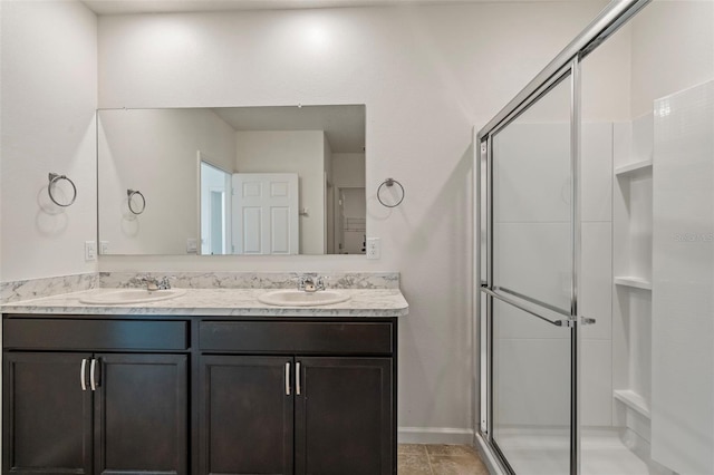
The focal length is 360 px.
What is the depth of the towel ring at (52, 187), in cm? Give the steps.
Edge pixels: (62, 174), (62, 207)
True span ≈ 17.7 cm
Apparent span = 207 − 174 = 33 px
Distance = focal length × true span / apparent span = 360 × 17.7 / 33 = 193.1 cm
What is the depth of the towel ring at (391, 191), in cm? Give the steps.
Edge pixels: (390, 177), (390, 208)
True span ≈ 18.2 cm
Apparent span = 208 − 177 = 31 px
Distance = focal length × true span / apparent span = 360 × 18.2 / 31 = 211.4 cm
